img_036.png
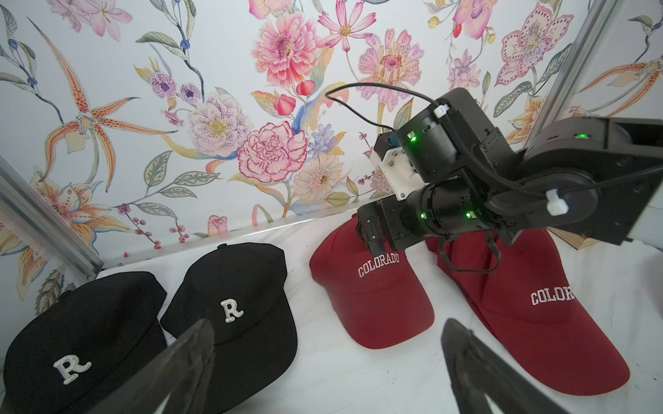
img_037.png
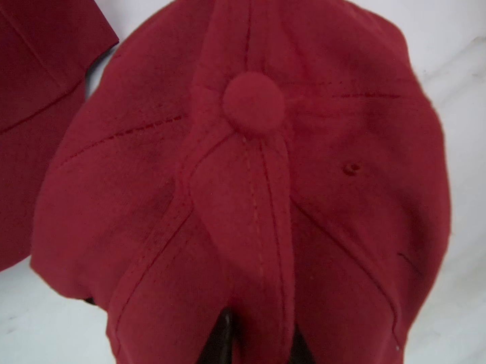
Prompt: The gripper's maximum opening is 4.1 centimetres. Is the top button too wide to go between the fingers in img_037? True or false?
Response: false

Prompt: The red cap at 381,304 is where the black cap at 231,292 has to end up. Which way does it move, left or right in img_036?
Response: right

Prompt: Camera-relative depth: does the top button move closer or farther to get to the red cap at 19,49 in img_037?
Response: farther

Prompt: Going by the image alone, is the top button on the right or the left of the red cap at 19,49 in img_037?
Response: right

